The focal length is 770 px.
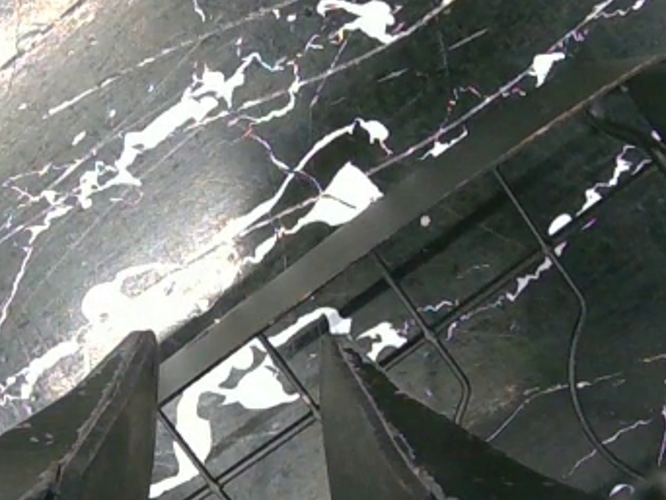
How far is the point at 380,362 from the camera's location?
0.224m

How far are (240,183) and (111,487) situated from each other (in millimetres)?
130

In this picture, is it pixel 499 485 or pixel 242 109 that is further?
pixel 242 109

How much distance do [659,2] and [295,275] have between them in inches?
4.67

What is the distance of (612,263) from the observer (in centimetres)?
21.7

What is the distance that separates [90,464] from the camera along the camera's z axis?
0.271 ft

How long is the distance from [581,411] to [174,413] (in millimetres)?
118

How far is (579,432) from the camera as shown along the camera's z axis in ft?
0.743

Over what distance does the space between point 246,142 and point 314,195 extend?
0.024 meters

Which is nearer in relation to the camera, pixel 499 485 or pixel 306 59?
pixel 499 485

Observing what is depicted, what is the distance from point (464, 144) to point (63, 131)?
113mm

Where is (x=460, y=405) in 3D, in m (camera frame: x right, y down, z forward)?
(0.036, 0.045, 0.224)

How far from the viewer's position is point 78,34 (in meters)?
0.208

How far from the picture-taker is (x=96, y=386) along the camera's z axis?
110 mm

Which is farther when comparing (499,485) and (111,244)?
(111,244)

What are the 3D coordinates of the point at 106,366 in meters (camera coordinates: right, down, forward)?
(-0.037, 0.019, 0.121)

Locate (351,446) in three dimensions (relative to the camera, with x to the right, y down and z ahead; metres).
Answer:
(0.002, 0.027, 0.107)

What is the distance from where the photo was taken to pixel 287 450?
22.9cm

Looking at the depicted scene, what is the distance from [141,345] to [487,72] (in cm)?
12.4

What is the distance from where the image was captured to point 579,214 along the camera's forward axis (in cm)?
21.5

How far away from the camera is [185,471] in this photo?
0.231 m
